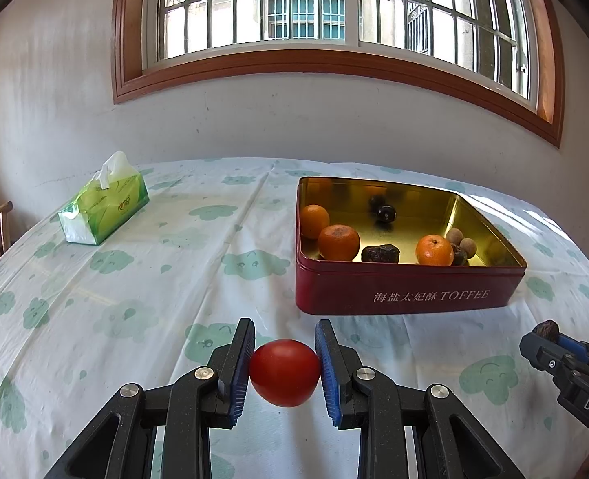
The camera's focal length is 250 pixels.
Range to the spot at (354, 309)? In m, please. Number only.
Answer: 0.186
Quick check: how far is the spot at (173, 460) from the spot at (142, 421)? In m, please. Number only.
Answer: 0.030
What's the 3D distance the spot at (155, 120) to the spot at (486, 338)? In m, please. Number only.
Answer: 0.910
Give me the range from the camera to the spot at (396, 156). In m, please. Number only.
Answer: 0.625
